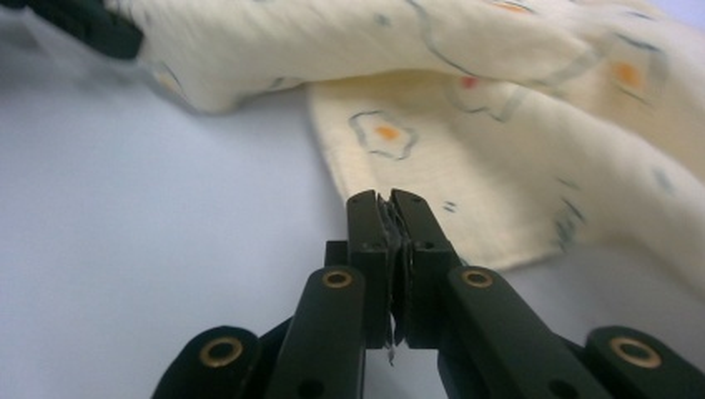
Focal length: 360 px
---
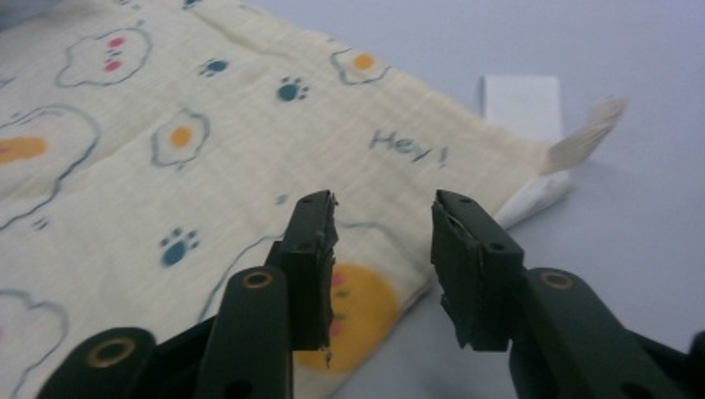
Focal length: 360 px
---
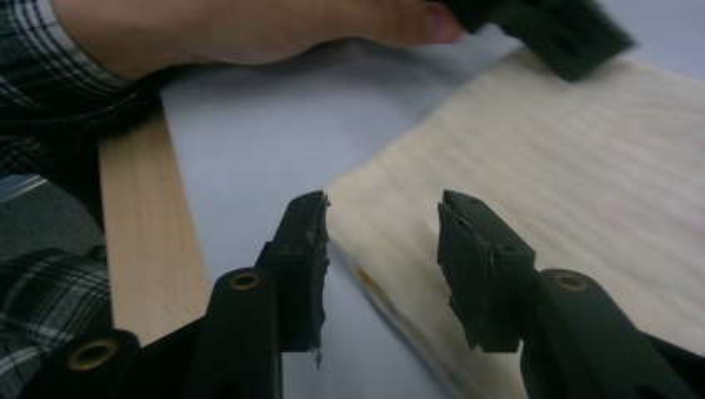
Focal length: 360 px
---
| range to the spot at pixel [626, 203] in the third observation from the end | 10.7 centimeters |
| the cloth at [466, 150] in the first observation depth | 16.1 centimeters |
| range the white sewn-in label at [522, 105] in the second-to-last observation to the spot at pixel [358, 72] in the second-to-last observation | 7.8 centimeters |
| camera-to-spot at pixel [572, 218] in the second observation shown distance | 12.6 centimeters |
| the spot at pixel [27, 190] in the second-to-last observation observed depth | 16.5 centimeters |
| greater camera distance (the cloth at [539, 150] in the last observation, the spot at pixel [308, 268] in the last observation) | the cloth at [539, 150] in the last observation |
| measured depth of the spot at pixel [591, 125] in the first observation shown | 12.1 centimeters |
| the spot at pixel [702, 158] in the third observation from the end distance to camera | 11.9 centimeters |
